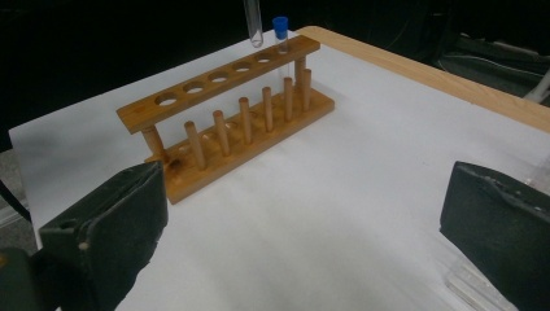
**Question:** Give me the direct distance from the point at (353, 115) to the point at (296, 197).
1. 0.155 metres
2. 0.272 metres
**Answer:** 1. 0.155 metres

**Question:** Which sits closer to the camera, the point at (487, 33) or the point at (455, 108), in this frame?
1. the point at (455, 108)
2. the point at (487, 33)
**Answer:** 1. the point at (455, 108)

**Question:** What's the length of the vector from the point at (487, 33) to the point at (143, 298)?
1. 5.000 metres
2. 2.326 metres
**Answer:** 2. 2.326 metres

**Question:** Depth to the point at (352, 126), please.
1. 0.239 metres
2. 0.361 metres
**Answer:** 2. 0.361 metres

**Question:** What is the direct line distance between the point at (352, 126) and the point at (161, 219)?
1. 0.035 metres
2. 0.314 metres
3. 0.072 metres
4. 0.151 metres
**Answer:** 2. 0.314 metres

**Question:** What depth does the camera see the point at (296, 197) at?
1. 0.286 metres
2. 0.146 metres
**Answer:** 1. 0.286 metres

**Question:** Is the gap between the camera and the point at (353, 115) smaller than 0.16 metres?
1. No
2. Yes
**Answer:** 1. No

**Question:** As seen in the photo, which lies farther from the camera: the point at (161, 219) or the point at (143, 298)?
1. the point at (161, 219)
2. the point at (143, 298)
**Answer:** 2. the point at (143, 298)

